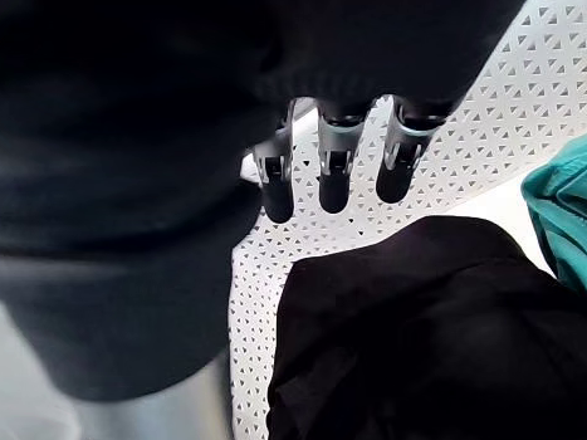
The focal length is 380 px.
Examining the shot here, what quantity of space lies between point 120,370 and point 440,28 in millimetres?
76

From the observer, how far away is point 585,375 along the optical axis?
143 millimetres

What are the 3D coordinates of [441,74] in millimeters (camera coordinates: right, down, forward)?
(28, -27, 71)

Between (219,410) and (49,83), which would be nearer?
(49,83)

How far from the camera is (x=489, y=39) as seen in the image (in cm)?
6.7

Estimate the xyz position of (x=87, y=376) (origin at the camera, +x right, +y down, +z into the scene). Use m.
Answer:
(-0.034, 0.026, 0.064)

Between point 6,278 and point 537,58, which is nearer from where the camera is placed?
point 6,278

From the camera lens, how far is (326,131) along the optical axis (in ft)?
0.46

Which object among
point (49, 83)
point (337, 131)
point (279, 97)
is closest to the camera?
point (49, 83)

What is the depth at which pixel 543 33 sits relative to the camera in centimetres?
23.2

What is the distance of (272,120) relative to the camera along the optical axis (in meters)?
0.07

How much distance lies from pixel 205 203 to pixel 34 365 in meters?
0.24

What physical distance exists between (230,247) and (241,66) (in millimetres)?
29

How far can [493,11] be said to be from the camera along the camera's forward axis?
6.0 centimetres

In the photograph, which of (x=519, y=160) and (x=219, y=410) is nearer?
(x=219, y=410)

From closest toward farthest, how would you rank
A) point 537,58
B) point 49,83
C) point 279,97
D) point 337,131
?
point 49,83 → point 279,97 → point 337,131 → point 537,58

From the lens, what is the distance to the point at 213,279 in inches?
2.62

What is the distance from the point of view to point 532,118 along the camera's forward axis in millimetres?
268

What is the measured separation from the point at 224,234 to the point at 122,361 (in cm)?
2.6

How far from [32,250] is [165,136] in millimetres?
25

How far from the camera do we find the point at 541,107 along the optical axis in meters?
0.26

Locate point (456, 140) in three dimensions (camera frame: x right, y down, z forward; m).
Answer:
(0.126, -0.062, 0.286)

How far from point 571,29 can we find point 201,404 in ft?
0.95
